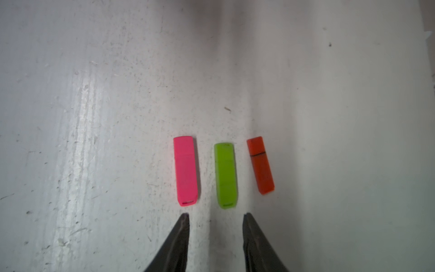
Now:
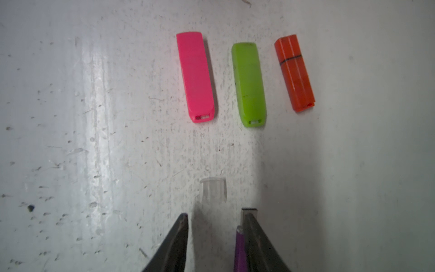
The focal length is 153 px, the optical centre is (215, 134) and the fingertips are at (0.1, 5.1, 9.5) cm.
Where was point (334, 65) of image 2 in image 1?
[291, 155]
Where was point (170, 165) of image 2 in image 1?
[158, 240]
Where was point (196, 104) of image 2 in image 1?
[183, 192]
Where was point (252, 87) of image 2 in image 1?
[227, 178]
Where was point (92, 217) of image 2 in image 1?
out of view
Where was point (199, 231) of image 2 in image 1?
out of view
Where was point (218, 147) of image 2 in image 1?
[198, 223]
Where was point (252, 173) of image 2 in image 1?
[224, 244]
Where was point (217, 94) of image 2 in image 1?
[201, 179]
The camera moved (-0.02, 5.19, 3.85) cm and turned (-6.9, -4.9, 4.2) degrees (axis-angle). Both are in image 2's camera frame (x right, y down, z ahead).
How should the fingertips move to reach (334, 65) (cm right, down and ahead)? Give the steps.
In image 1: (291, 155)
Lens distortion: small, but non-square pixels can throw off triangulation
Depth ≈ 13.6 cm
Right of the camera ≈ 10.6 cm
Down from the camera ≈ -5.8 cm
Offset = (right, down, depth) − fingertips = (10.6, -5.8, 13.6) − (0.1, 5.1, 9.5) = (10.5, -10.9, 4.1) cm
Would the fingertips close on that exact spot? no
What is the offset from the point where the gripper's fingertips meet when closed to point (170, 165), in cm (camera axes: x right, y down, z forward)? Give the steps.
In image 1: (158, 240)
Lens distortion: small, but non-square pixels can throw off triangulation
Depth ≈ 10.7 cm
Right of the camera ≈ -3.2 cm
Down from the camera ≈ 2.0 cm
Offset = (right, down, depth) − fingertips = (-3.2, 2.0, 10.7) − (0.1, 5.1, 9.5) = (-3.3, -3.1, 1.2) cm
Would the fingertips close on that exact spot? no
